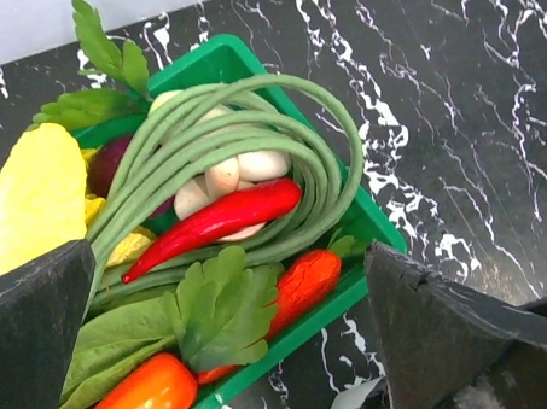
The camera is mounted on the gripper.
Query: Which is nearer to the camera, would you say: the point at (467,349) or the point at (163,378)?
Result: The point at (467,349) is nearer the lens.
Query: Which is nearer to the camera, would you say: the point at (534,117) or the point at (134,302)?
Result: The point at (134,302) is nearer the lens.
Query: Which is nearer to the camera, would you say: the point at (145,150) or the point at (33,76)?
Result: The point at (145,150) is nearer the lens.
